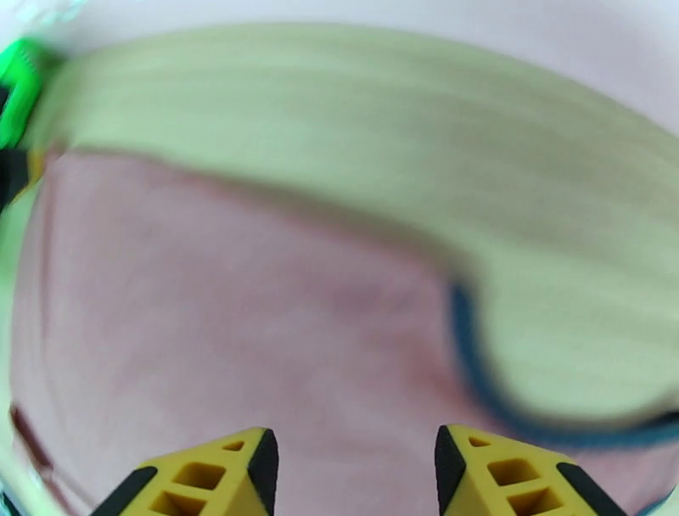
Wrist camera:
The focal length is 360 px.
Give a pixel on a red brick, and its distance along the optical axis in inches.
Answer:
I'd need a view that shows the red brick, and this one doesn't.
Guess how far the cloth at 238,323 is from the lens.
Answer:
The range from the camera to the cloth at 238,323 is 8.3 inches.
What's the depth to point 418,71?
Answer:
The distance between the lens and point 418,71 is 8.2 inches.
